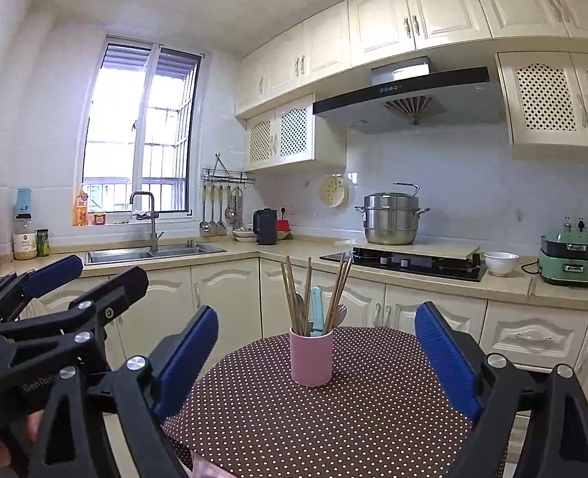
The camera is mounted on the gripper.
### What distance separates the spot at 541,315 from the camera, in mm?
The z-distance from the camera to the spot at 541,315 is 570 mm.

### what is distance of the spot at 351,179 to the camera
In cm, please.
The spot at 351,179 has a depth from the camera of 177.3 cm.

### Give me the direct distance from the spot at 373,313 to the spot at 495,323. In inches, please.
Going straight from the spot at 373,313 to the spot at 495,323 covers 19.7 in.

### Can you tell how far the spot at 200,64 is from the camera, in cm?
Along the camera's viewing axis, the spot at 200,64 is 177.2 cm out.

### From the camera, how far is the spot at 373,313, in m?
Seen from the camera, the spot at 373,313 lies at a depth of 1.060 m.

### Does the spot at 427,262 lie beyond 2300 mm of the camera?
No

